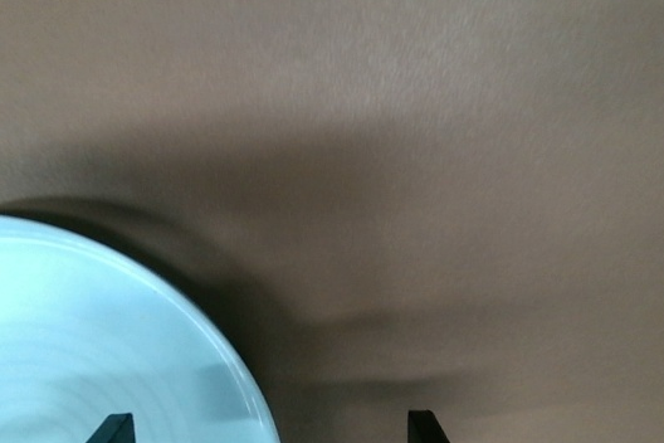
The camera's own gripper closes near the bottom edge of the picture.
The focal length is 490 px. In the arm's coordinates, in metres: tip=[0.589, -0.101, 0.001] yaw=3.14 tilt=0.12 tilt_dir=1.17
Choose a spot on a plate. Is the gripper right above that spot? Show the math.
Plate: pixel (37, 332)
Spot straight below the gripper: (271, 423)
Gap right in the image ≈ -0.080 m
Gap up in the image ≈ 0.030 m
Image right, in the arm's axes = (cos(yaw), sin(yaw)) = (cos(3.14), sin(3.14)) = (-1.000, 0.002)
Image up, in the arm's axes = (-sin(yaw), cos(yaw)) = (-0.002, -1.000)
Move = gap right * image right + gap up * image up = -0.080 * (-1.000, 0.002) + 0.030 * (-0.002, -1.000) = (0.080, -0.030) m
New position = tip + move = (0.589, -0.101) + (0.080, -0.030) = (0.669, -0.131) m
Distance to move = sqrt(0.080^2 + (-0.030)^2) = 0.085 m
Lined up (within 0.02 m)? 0.085 >= 0.02, so no
